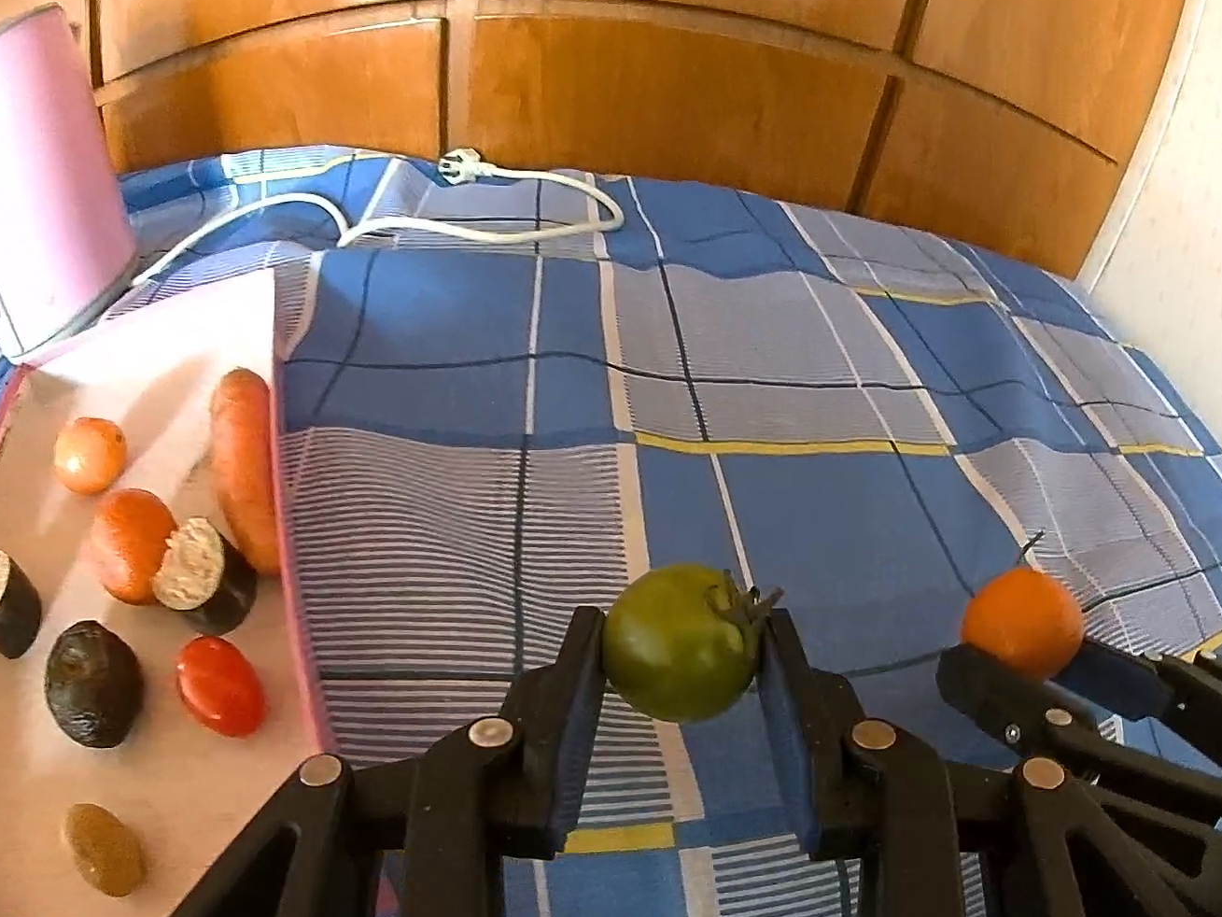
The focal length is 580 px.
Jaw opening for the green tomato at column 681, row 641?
3.0 cm.
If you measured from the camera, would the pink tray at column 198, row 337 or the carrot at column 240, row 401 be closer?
The carrot.
